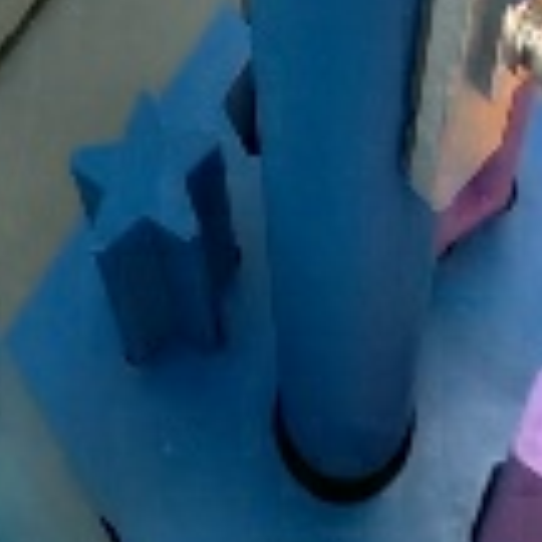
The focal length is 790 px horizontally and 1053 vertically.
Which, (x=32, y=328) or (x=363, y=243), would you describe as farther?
(x=32, y=328)

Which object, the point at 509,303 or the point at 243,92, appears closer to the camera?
the point at 509,303

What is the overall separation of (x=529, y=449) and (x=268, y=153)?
0.266 ft

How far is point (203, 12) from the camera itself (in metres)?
0.387

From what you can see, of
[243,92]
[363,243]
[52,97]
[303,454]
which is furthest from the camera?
[52,97]

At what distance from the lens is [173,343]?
25.6cm

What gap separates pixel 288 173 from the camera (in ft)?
0.494

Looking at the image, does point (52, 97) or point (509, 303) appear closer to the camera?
point (509, 303)

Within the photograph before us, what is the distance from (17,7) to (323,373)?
260 millimetres

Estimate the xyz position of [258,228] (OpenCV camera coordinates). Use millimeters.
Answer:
(-4, -11, 272)

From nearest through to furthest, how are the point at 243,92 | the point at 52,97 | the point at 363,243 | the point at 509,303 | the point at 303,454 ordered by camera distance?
1. the point at 363,243
2. the point at 303,454
3. the point at 509,303
4. the point at 243,92
5. the point at 52,97

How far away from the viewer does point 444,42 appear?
114mm

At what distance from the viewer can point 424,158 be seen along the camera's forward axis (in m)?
0.131

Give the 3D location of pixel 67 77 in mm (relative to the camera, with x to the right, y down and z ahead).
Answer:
(-96, -69, 375)

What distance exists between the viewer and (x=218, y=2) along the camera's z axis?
389mm

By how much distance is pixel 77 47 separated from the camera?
0.383m

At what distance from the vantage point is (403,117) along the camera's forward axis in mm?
135

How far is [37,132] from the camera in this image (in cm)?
36.3

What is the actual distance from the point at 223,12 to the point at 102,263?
5.03 inches

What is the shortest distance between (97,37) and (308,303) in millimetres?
246

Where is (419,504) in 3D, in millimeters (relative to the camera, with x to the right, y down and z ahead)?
(43, 51, 229)

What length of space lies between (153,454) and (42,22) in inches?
8.49

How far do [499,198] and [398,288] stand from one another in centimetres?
10.4
